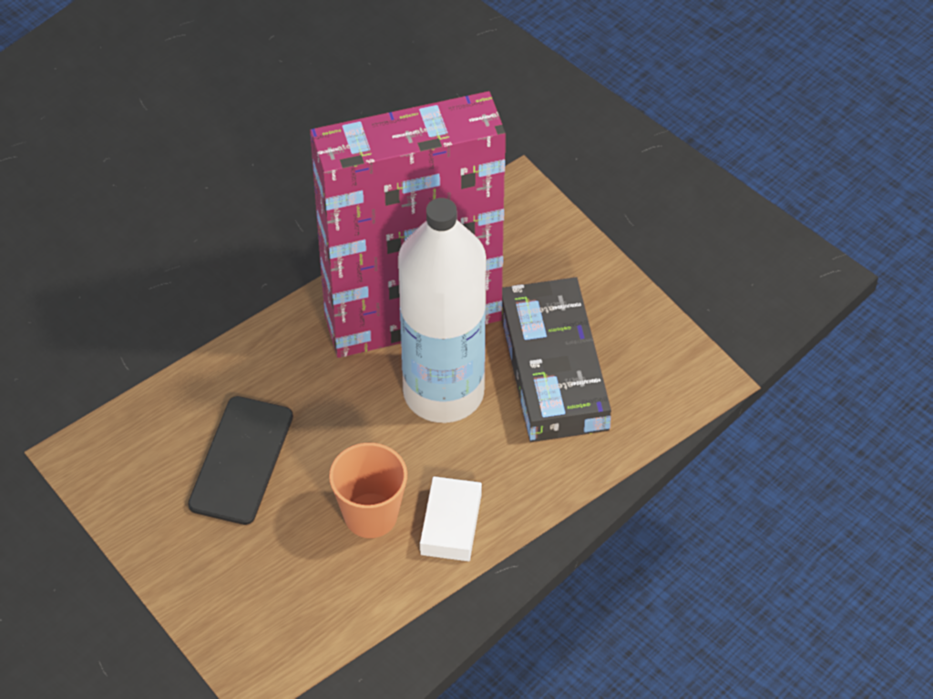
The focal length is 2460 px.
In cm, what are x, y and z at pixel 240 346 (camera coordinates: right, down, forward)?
(-24.9, -0.4, 271.1)

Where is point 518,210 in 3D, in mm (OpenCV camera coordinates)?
(60, -159, 2822)

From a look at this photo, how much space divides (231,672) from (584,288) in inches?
23.89

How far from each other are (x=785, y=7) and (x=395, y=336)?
1525mm

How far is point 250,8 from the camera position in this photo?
3007 mm

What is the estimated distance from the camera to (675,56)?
3932 mm

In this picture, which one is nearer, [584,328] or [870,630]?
[584,328]

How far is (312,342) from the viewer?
8.902ft

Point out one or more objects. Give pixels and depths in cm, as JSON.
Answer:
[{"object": "phone", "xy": [240, 460], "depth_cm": 261.3}, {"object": "cup", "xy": [369, 488], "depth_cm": 258.9}]

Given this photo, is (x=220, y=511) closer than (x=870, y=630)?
Yes

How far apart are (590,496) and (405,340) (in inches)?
10.08

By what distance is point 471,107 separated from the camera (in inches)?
98.01

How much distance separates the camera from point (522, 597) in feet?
8.292

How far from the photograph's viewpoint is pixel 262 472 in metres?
2.605

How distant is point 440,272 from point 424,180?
105mm

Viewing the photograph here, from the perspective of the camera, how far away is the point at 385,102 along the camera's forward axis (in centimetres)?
291.9

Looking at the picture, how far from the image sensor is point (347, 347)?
2.689 metres

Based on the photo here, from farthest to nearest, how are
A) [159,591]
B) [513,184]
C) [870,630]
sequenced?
[870,630] > [513,184] > [159,591]
